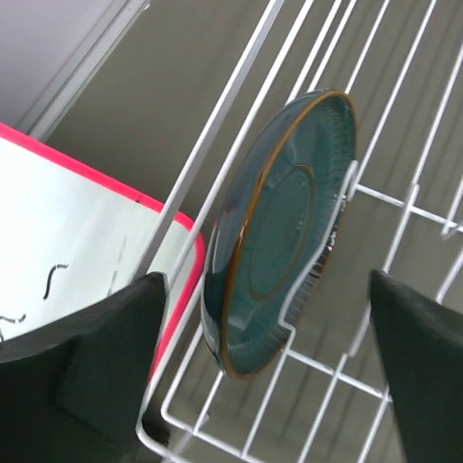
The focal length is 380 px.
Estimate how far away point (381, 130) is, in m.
0.260
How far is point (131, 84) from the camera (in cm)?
27.4
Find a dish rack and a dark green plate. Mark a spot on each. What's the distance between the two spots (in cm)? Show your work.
Dish rack: at (403, 198), depth ~ 25.0 cm
Dark green plate: at (278, 231), depth ~ 17.7 cm
Offset across the image ~ 8.9 cm
Depth offset = 25.0 - 17.7 = 7.3 cm
Straight-line distance = sqrt(offset across the image**2 + depth offset**2) = sqrt(8.9**2 + 7.3**2) = 11.5 cm
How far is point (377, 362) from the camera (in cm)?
23.1
